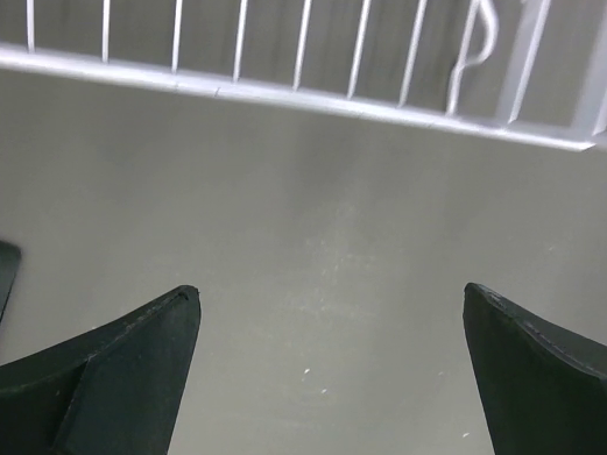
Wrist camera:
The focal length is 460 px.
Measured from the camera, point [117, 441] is 97 mm away.
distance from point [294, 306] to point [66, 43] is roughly 184 mm
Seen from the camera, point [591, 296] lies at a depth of 332 mm.
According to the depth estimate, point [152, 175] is 246 mm from the camera.
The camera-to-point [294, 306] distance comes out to 284 mm.
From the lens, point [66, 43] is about 222 mm away.
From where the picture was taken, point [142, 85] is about 233 mm away.
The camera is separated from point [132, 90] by 233 mm.
